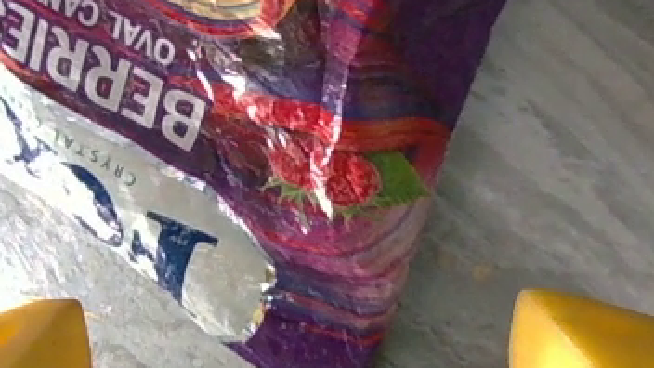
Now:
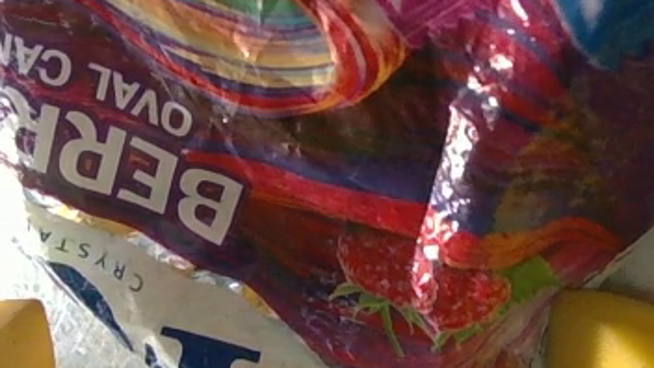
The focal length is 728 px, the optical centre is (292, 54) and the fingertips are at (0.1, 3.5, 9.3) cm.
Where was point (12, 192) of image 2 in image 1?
[45, 110]
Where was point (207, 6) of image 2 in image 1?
out of view
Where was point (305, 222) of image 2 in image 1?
[246, 130]
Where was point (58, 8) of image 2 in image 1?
out of view
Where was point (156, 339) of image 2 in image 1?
[143, 220]
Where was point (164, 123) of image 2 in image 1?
[156, 55]
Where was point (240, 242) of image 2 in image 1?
[203, 150]
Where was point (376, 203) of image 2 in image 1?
[289, 107]
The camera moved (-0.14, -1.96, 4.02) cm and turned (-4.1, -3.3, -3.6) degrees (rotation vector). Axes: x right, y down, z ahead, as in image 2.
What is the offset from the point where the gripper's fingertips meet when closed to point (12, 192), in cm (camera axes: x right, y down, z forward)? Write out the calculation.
Match in image 1: (45, 110)
Lens distortion: small
Without the rotation = (45, 110) rotated by (4.1, 3.3, 3.6) degrees = (90, 43)
Shift in y = 43 − 192 = -149 px
Pixels from centre = 43 − 54 = -11 px
Depth = (focal length × move down − pixels from centre × move ahead) ÷ shift = (728 × (-1.96) − (-11) × 4.02) ÷ (-149) = (-1426.88 − (-44.22)) ÷ (-149) = -1382.66 ÷ (-149) = 9.3 cm
Right of the camera = (x − centre x) × depth ÷ focal length = (12 − 292) × 9.3 ÷ 728 = -3.6 cm
Down from the camera = (y − centre y) × depth ÷ focal length = (192 − 54) × 9.3 ÷ 728 = 1.8 cm
From the fingertips = (right, down, depth) − fingertips = (-3.6, 1.8, 9.3) − (0.1, 3.5, 9.3) = (-3.7, -1.7, 0.0) cm
Would closing now pinch that exact spot? maybe
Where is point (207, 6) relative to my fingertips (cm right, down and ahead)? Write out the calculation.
Match in image 1: out of view, so can't triangulate
Depth ≈ 7.4 cm
Right of the camera = (x − centre x) × depth ÷ focal length = (207 − 292) × 7.4 ÷ 728 = -0.9 cm
Down from the camera = (y − centre y) × depth ÷ focal length = (6 − 54) × 7.4 ÷ 728 = -0.5 cm
From the fingertips = (right, down, depth) − fingertips = (-0.9, -0.5, 7.4) − (0.1, 3.5, 9.3) = (-1.0, -4.0, -1.9) cm
Would closing now pinch that exact spot? no
